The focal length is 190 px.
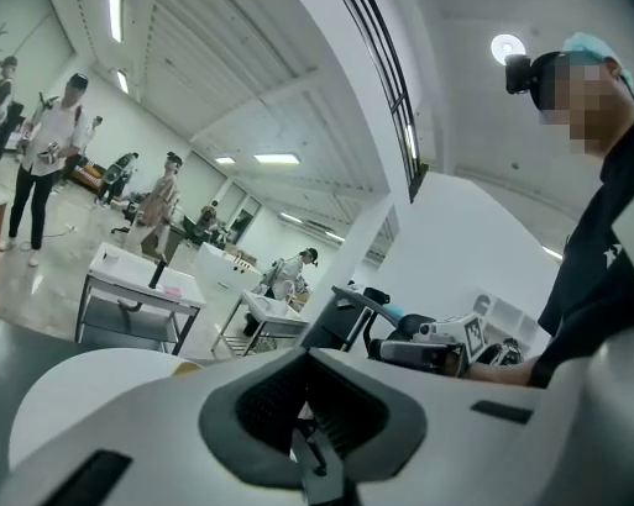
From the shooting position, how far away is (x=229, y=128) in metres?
3.149

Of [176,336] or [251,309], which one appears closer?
[176,336]

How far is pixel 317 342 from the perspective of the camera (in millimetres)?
1420

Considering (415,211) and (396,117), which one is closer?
(396,117)

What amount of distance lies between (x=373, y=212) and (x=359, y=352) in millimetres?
1631

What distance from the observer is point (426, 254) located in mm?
2518

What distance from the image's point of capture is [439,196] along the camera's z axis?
2.748 metres

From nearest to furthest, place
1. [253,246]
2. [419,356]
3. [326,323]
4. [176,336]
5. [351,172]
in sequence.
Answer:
[419,356], [176,336], [326,323], [351,172], [253,246]

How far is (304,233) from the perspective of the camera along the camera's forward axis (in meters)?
5.681

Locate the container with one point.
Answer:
(188,365)

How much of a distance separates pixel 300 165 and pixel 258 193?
2.103m

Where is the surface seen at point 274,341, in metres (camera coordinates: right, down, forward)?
(-0.538, 1.152, 2.231)

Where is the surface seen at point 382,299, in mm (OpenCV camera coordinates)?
(790, 550, 2147)

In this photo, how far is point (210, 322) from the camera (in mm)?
2150

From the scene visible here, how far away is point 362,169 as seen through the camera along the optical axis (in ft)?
8.338

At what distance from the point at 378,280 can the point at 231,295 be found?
280.0 cm

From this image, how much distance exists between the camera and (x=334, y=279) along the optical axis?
214.6cm

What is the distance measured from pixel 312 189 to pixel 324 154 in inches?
40.29
